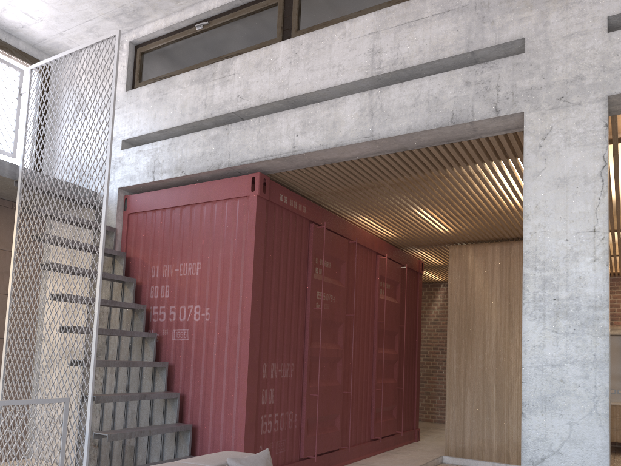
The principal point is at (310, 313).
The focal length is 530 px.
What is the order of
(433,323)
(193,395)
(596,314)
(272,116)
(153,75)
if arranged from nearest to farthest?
(596,314), (272,116), (193,395), (153,75), (433,323)

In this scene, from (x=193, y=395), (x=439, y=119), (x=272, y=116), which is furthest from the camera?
(x=193, y=395)

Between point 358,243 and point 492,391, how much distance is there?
2.83 metres

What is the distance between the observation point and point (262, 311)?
5.24 metres

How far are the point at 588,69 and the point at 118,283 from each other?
4.79 meters

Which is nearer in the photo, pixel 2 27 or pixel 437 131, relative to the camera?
pixel 437 131

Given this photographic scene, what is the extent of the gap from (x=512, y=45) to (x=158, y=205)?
375cm

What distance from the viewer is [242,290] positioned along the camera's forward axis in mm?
5137

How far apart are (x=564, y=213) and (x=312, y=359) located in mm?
3168

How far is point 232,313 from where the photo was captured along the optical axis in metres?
5.16

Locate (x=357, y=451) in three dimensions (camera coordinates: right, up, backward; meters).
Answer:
(0.62, -1.83, -7.01)

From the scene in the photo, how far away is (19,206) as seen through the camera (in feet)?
17.2

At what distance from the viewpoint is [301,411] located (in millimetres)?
5866

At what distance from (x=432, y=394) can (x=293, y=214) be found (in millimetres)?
7459

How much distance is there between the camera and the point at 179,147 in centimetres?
558

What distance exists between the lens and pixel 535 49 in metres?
3.82

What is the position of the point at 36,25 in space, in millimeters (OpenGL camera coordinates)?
(-3172, 3328, -6162)

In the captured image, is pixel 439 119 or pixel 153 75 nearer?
pixel 439 119

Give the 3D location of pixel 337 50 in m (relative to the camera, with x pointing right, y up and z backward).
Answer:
(0.24, 2.31, -4.69)

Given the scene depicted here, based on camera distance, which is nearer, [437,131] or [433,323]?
[437,131]

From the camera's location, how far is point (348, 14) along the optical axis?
475 cm

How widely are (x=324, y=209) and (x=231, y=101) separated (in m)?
1.64

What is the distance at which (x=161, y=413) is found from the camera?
5.36m
